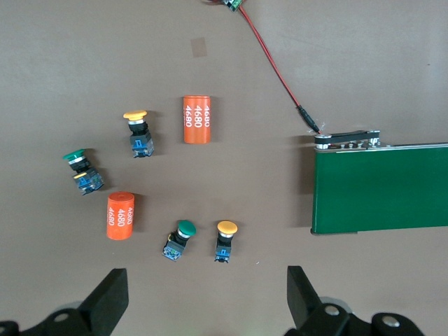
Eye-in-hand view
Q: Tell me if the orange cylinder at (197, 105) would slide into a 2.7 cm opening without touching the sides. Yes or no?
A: No.
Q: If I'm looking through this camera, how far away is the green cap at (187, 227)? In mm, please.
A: 524 mm.
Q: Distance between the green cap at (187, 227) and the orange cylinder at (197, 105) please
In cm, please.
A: 23.3 cm.
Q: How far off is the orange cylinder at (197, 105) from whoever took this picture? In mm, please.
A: 441 mm.
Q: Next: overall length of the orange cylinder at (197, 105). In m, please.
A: 0.079 m.
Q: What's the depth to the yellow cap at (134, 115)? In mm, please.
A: 445 mm.
